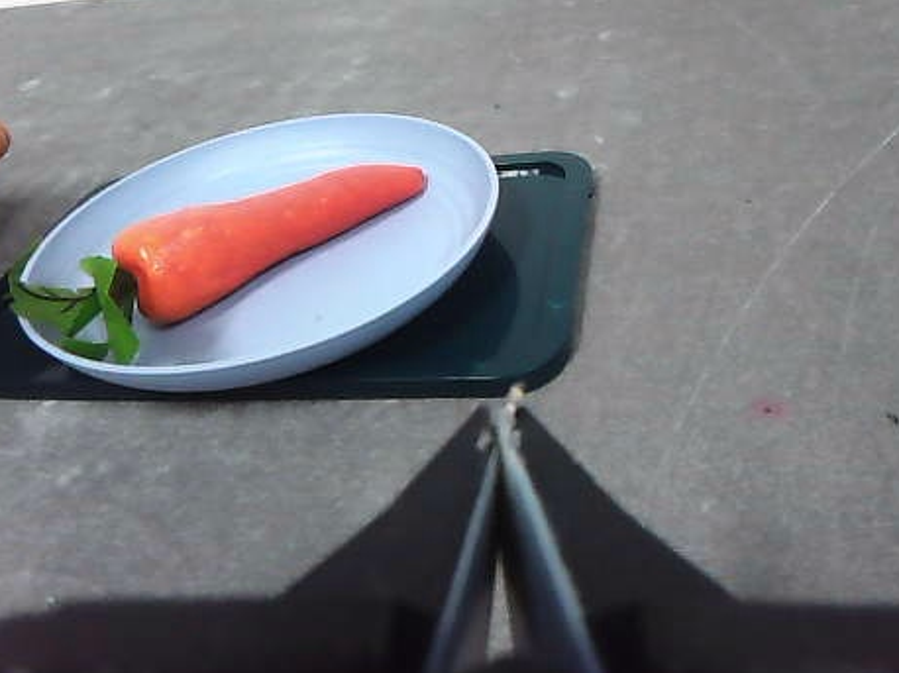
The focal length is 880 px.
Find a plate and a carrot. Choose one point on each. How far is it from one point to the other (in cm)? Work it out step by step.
Plate: at (348, 291), depth ≈ 36.0 cm
Carrot: at (191, 256), depth ≈ 34.2 cm
Gap in the image plane ≈ 5.9 cm
Depth gap = 36.0 − 34.2 = 1.8 cm
Total distance = √(gap in the image plane² + depth gap²) = √(5.9² + 1.8²) = 6.2 cm
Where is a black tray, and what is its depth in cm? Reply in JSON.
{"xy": [499, 330], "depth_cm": 33.0}
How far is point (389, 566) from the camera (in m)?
0.084
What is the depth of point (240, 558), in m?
0.269
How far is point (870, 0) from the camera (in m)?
0.539
